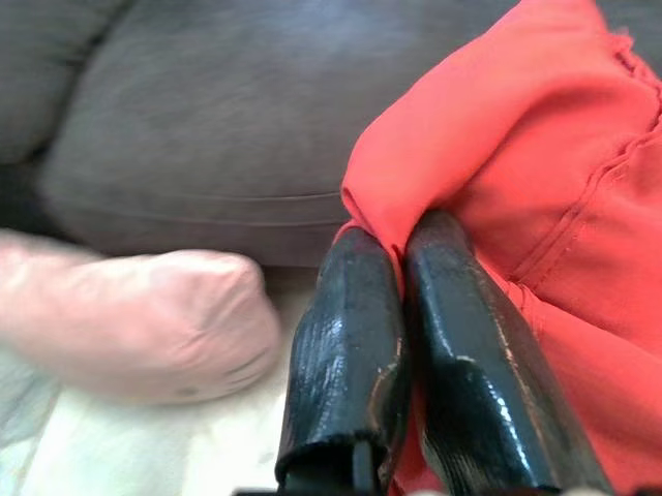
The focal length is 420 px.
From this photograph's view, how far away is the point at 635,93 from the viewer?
10.3 centimetres

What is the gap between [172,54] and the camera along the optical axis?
48.0 cm

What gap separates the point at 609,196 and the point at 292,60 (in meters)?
0.433

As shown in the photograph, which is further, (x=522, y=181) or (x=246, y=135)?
(x=246, y=135)

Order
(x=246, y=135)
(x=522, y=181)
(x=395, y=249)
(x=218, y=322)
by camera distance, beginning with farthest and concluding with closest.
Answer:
(x=218, y=322)
(x=246, y=135)
(x=522, y=181)
(x=395, y=249)

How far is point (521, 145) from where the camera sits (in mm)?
97

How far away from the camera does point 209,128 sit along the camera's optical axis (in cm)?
44.3

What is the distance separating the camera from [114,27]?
0.518 metres

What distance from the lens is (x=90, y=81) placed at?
474 mm

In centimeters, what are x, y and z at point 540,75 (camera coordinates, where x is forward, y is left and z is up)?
(9.9, -4.9, 3.9)

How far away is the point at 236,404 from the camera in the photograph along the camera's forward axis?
68.6cm

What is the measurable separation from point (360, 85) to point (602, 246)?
1.323 ft

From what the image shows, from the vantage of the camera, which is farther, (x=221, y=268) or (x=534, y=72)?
(x=221, y=268)

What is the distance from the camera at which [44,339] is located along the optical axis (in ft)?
1.682

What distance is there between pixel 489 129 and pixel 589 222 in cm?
2.9

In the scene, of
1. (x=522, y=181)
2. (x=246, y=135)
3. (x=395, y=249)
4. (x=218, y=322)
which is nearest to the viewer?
(x=395, y=249)

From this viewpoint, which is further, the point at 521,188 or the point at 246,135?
the point at 246,135

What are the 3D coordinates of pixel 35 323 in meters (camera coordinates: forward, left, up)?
(0.502, 0.354, -0.097)

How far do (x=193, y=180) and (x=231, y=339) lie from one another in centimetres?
22.3

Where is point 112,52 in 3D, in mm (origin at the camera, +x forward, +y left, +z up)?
(492, 257, 224)

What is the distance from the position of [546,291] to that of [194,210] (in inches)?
16.93

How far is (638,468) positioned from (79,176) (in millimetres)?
516

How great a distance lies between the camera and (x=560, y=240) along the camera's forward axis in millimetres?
90
